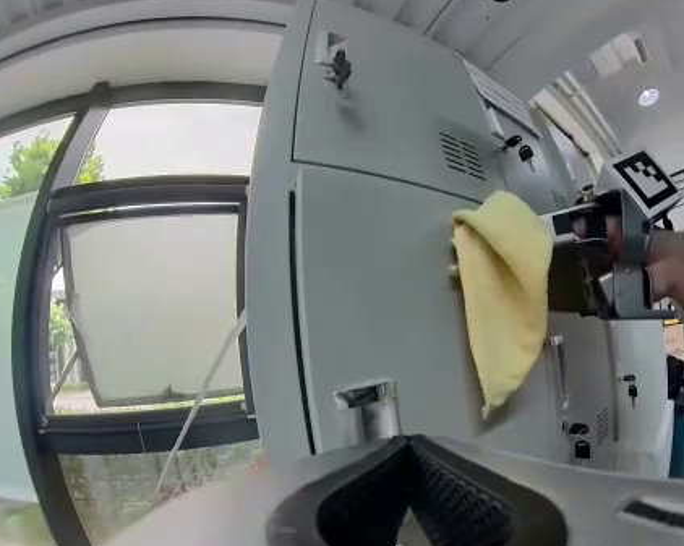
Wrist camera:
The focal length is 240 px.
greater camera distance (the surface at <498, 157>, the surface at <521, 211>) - The surface at <498, 157>.
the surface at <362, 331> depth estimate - 6 inches.
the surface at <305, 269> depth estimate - 6 inches.
